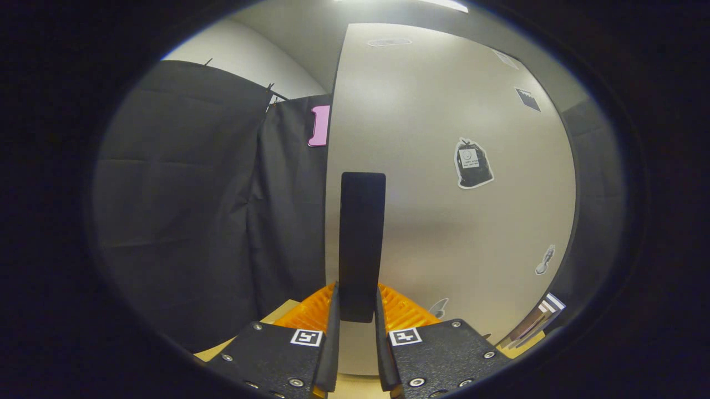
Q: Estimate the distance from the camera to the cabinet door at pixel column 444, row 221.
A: Approx. 15.5 centimetres.
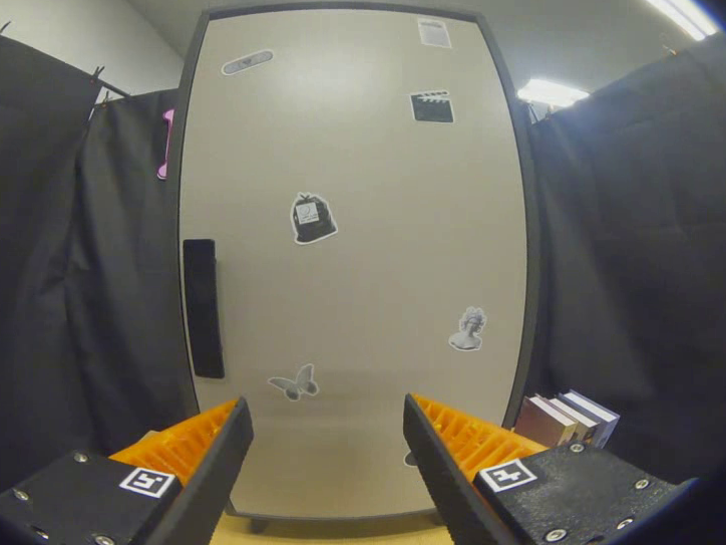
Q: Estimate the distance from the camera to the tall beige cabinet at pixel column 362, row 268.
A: Approx. 30.1 centimetres.
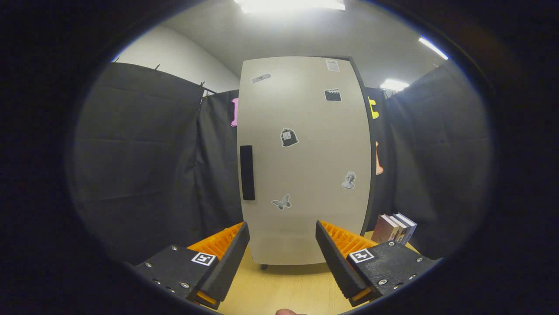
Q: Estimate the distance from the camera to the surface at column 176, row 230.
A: Approx. 75.7 centimetres.
